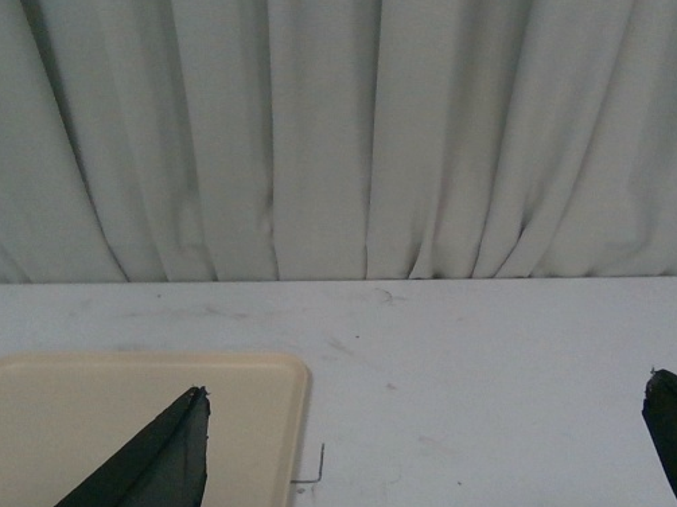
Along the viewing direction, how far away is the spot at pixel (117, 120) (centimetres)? Its depth is about 51.6 cm.
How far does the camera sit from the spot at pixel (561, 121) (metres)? Somewhere near 0.488 m.
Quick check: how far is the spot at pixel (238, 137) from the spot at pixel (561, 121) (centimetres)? Around 29.9 cm, point to point.
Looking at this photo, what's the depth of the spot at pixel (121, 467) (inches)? The camera is 3.0 in from the spot at pixel (121, 467).
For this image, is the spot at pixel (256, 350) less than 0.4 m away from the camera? no
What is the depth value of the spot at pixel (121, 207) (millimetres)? The depth is 573 mm.
